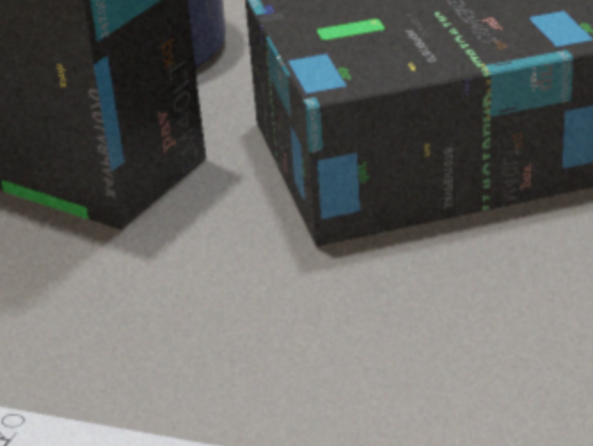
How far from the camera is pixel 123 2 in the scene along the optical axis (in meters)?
0.48

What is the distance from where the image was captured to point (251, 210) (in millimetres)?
520

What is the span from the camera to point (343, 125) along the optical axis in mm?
469

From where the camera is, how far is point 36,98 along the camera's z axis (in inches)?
19.64

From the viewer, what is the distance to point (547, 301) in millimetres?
462

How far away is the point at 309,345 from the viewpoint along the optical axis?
0.45 meters

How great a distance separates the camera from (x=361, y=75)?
1.567ft

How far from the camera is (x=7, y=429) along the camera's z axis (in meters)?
0.43

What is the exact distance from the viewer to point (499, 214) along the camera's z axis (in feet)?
1.66
